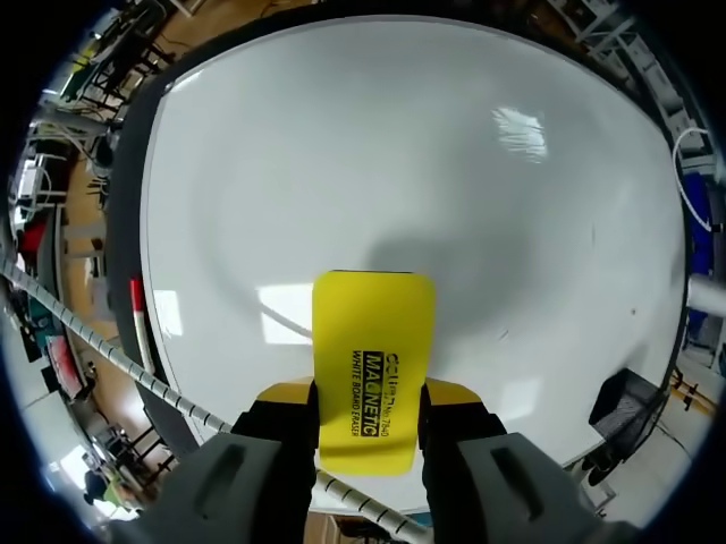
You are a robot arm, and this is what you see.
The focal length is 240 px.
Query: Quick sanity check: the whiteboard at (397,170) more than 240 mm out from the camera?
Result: no
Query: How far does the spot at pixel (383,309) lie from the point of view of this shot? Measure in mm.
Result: 87
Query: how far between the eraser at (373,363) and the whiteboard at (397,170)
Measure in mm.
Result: 125
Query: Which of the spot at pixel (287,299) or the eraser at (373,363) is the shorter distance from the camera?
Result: eraser at (373,363)
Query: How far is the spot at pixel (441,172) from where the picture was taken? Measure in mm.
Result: 150
